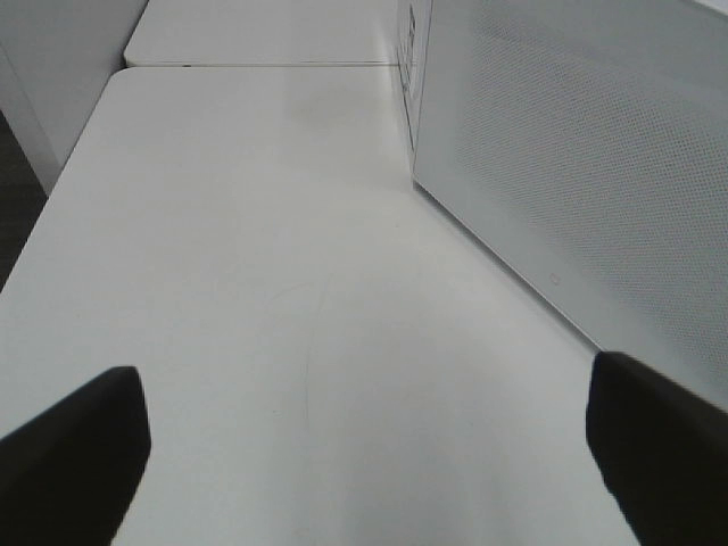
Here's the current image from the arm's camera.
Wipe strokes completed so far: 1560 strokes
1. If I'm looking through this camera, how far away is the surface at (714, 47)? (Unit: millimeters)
264mm.
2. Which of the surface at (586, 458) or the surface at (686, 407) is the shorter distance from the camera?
The surface at (686, 407).
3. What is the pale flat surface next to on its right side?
The pale surface is next to a grey upright panel.
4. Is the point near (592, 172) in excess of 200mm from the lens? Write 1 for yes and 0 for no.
1
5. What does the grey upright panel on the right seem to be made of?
Possibly metal or plastic
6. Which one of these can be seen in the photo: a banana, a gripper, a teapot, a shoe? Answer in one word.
Gripper
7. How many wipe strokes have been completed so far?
1560 strokes
